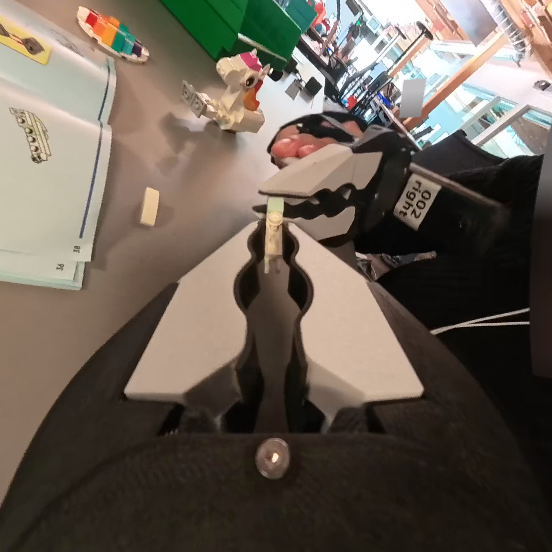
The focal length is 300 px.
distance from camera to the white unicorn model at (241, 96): 30 cm
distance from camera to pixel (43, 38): 19 cm
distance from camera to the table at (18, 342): 11 cm
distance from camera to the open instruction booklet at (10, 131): 13 cm
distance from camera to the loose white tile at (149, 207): 18 cm
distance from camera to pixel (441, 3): 439 cm
